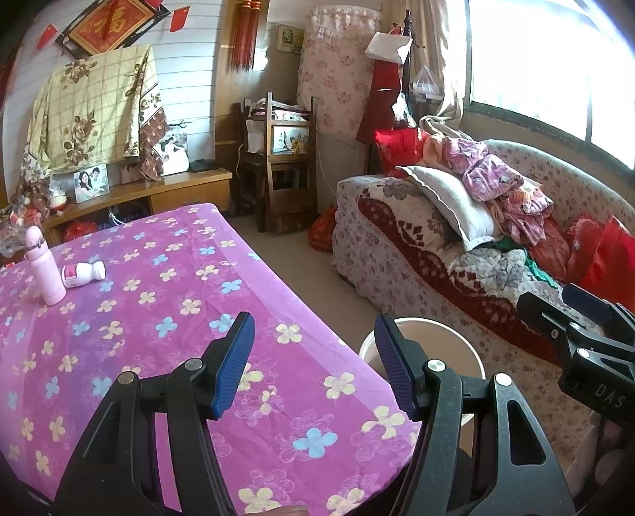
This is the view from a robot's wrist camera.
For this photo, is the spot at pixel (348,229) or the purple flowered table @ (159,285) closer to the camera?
The nearer one is the purple flowered table @ (159,285).
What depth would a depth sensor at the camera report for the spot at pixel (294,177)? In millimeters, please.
The spot at pixel (294,177) sits about 1611 mm away.
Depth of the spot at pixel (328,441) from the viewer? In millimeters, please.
203 mm, roughly.
